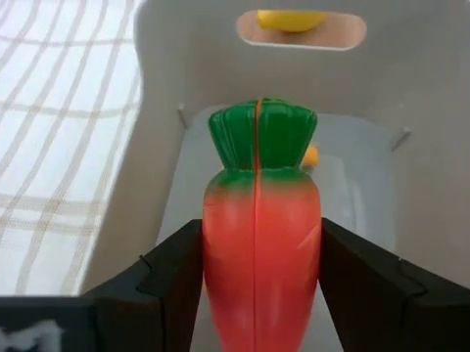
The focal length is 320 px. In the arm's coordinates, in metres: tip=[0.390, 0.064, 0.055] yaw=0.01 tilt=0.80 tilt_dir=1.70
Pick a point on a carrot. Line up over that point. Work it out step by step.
Carrot: at (259, 235)
Going straight down, the gripper lands at: (257, 229)
Gap right in the image ≈ 0.001 m
Gap up in the image ≈ -0.006 m
Image right, in the arm's axes = (cos(yaw), sin(yaw)) = (cos(0.01), sin(0.01)) = (1.000, 0.010)
Image up, in the arm's axes = (-sin(yaw), cos(yaw)) = (-0.010, 1.000)
Move = gap right × image right + gap up × image up = 0.001 × (1.000, 0.010) + (-0.006) × (-0.010, 1.000) = (0.001, -0.006) m
Target = tip + move = (0.390, 0.064) + (0.001, -0.006) = (0.391, 0.058) m
Distance to move = √(0.001² + (-0.006)²) = 0.006 m
Lined up already (within 0.02 m)? 0.006 < 0.02, so yes
